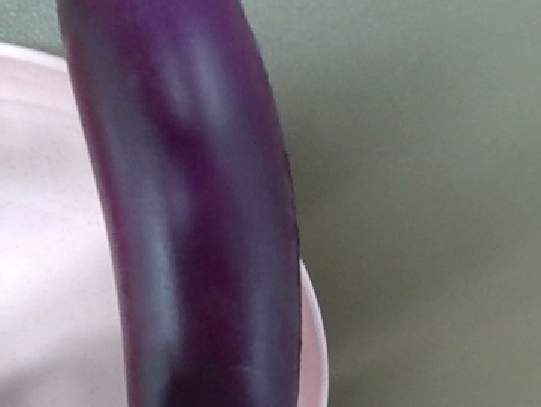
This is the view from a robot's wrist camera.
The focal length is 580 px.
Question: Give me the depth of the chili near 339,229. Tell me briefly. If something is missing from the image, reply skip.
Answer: skip

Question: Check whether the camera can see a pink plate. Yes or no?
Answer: Yes.

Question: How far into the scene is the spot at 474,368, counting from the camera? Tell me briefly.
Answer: Approximately 0.21 m.

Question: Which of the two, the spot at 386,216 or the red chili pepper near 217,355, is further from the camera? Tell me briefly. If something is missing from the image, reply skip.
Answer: skip

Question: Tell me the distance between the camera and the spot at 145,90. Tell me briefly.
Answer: Maybe 0.10 m.

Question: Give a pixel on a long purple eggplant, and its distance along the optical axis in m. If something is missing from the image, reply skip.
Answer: 192,238, 0.11 m

